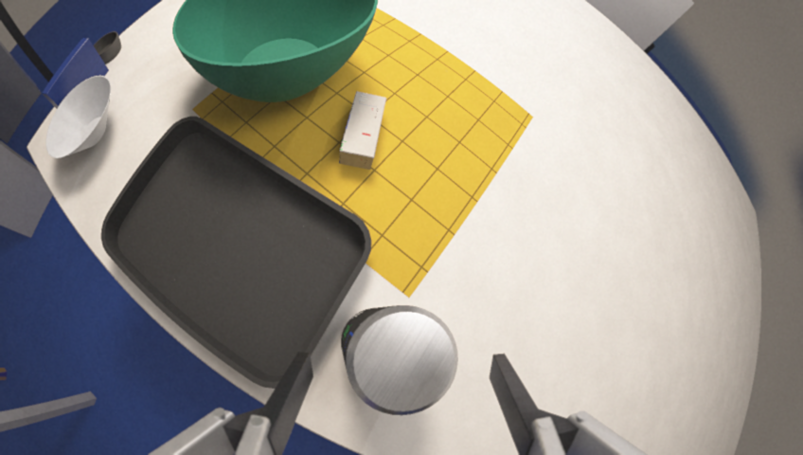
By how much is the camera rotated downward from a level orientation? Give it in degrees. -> 70 degrees
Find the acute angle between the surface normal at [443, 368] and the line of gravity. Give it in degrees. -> 0 degrees
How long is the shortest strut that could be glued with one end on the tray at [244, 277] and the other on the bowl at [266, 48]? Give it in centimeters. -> 3.6 cm
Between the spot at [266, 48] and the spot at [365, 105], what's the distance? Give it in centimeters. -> 17.7 cm
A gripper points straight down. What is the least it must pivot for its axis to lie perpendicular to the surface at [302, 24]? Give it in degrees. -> 56 degrees
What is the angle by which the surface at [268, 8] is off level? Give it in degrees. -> 61 degrees
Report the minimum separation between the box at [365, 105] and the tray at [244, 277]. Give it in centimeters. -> 4.8 cm
